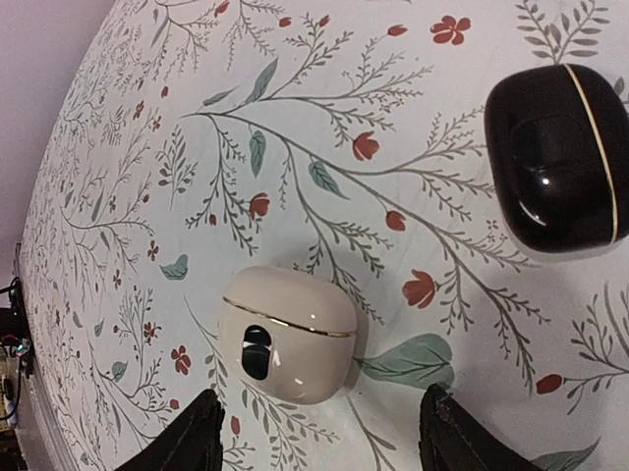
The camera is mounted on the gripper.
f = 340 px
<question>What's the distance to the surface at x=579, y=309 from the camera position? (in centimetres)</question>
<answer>The camera is 7.5 centimetres from the surface at x=579, y=309.</answer>
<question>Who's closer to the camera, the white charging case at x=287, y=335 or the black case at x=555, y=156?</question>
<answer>Should be the black case.</answer>
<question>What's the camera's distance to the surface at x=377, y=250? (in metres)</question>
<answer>It's roughly 0.113 metres from the lens.</answer>
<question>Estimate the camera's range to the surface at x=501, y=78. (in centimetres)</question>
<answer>Around 9.6 centimetres.</answer>
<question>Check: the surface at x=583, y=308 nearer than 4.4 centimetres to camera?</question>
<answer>no</answer>
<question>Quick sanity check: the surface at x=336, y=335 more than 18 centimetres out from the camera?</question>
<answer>no</answer>
